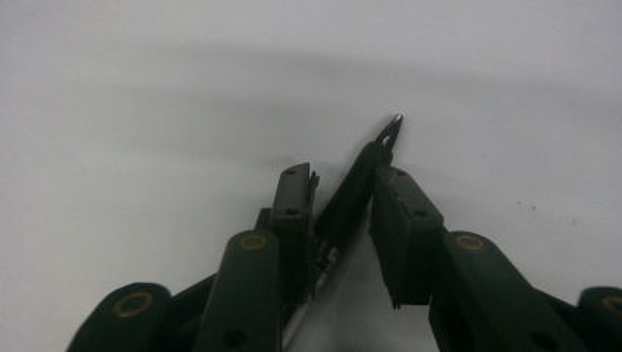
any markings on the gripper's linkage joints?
Yes, there are brownish-gold rings around the joints.

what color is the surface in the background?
It's a plain white or light grey.

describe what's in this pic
A dark two-jaw gripper is positioned around a pen with a dark grip and a metallic tip, over a pale surface.

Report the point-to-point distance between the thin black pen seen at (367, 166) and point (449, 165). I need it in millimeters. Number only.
41

